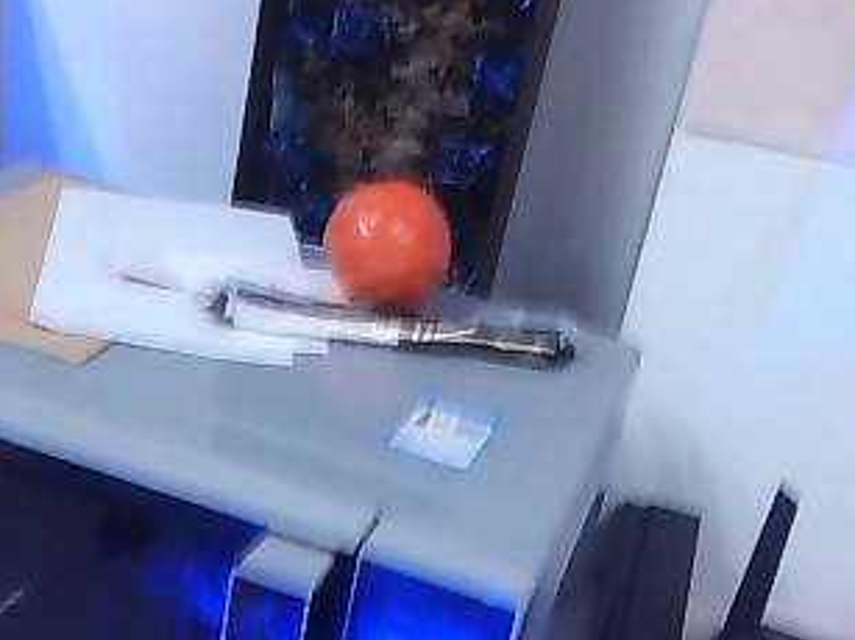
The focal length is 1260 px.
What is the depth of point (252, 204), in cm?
99.0
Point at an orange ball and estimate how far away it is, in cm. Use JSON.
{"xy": [385, 229], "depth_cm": 74.3}
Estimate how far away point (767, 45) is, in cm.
84.8
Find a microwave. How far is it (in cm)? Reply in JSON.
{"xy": [243, 633], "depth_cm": 54.6}
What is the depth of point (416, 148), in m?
0.989
